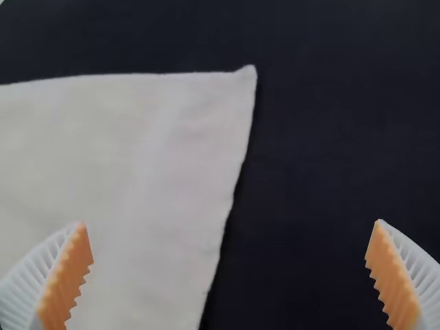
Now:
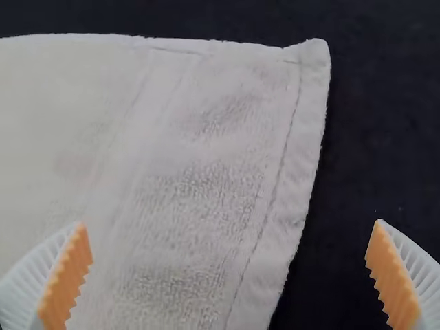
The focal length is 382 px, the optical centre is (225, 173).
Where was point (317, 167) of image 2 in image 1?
[250, 130]
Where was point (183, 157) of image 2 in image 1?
[181, 134]
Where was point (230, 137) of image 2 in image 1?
[204, 122]
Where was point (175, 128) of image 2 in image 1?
[175, 122]
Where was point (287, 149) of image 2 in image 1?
[233, 124]
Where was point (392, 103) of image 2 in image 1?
[292, 94]
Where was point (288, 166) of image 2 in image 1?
[234, 131]
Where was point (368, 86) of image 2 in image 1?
[278, 87]
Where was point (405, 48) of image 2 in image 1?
[304, 62]
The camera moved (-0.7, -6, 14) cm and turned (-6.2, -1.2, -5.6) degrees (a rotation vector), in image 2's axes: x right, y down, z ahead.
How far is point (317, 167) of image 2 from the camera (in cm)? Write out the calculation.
Match in image 1: (250, 130)
Lens distortion: small
Corrected for the turn = (250, 130) rotated by (6.2, 1.2, 5.6) degrees = (265, 91)
Disparity in y = 91 - 167 = -76 px
Pixels from centre = 91 - 173 = -82 px
Depth = (focal length × move down - pixels from centre × move ahead) / disparity = (382 × (-6) - (-82) × 14) / (-76) = (-2292 - (-1148)) / (-76) = -1144 / (-76) = 15.1 cm
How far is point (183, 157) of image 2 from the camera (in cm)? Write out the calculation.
Match in image 1: (181, 134)
Lens distortion: small
Corrected for the turn = (181, 134) rotated by (6.2, 1.2, 5.6) degrees = (194, 88)
Disparity in y = 88 - 157 = -69 px
Pixels from centre = 88 - 173 = -85 px
Depth = (focal length × move down - pixels from centre × move ahead) / disparity = (382 × (-6) - (-85) × 14) / (-69) = (-2292 - (-1190)) / (-69) = -1102 / (-69) = 16.0 cm
